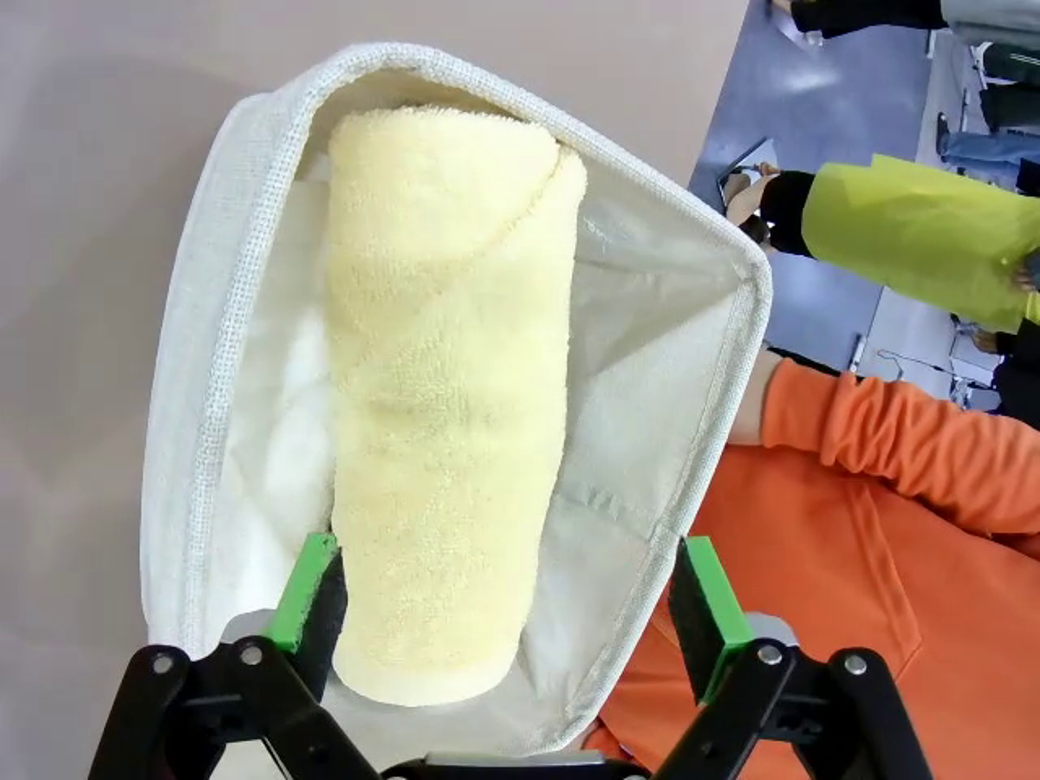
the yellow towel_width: 3.0 inches
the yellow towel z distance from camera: 6.8 inches
